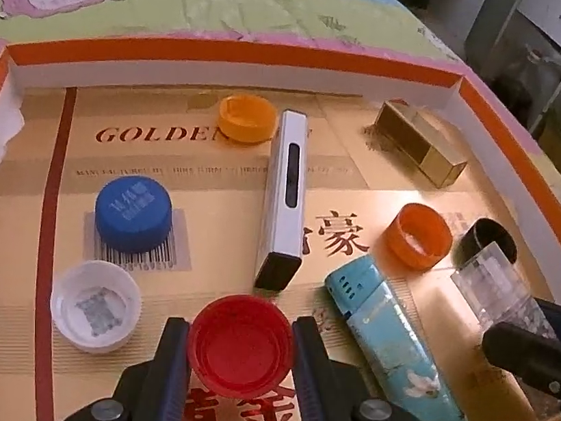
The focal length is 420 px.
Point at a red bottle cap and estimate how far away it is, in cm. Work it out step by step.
Location: (239, 343)
Edge pixels: (240, 294), (240, 399)
Apparent size = 399 - 294 = 105 px
Real size ≈ 3.0 cm
Depth = focal length × real size / apparent size = 420 × 3.0 / 105 = 12.0 cm
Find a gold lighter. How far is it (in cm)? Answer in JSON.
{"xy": [421, 142], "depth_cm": 21.9}
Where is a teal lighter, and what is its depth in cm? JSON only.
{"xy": [392, 335], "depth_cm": 14.2}
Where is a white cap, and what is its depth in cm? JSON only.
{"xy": [96, 306], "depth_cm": 13.4}
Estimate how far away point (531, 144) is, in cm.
29.5
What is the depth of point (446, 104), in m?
0.27
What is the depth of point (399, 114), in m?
0.23
